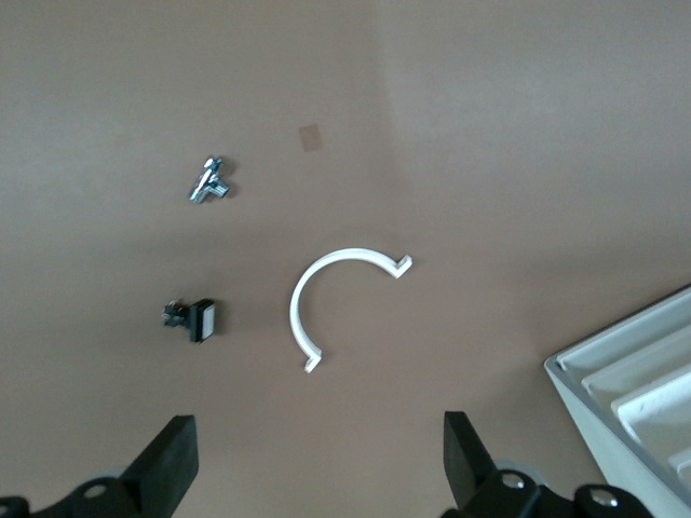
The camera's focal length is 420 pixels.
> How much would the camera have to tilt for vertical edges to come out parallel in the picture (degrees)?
78°
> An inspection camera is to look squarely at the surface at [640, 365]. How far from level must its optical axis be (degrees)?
31°
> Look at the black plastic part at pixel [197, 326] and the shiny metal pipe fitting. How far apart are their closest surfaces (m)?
0.124 m
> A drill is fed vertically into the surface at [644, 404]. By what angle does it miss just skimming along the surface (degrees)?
87°
